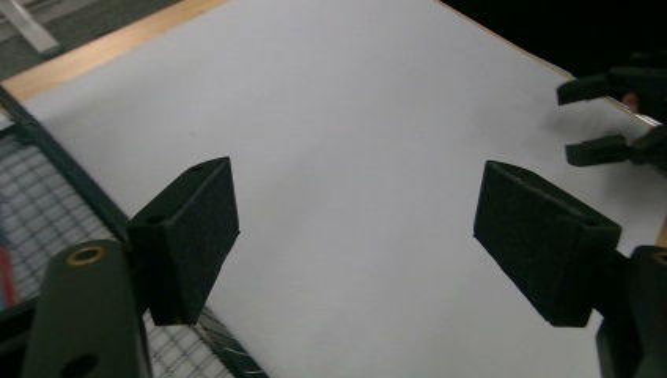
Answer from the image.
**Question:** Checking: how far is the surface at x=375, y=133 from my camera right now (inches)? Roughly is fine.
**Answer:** Looks like 13 in.

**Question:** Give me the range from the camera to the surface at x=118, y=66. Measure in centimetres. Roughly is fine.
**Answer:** The camera is 34 cm from the surface at x=118, y=66.

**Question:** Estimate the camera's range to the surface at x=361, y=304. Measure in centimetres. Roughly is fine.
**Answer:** The camera is 25 cm from the surface at x=361, y=304.

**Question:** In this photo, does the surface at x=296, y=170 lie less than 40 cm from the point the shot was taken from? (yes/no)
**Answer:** Yes

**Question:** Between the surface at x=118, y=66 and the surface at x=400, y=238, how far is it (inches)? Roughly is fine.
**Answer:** Roughly 13 in in a straight line.

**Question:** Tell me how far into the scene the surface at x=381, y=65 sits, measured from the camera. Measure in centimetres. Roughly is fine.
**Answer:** It's 37 cm away.

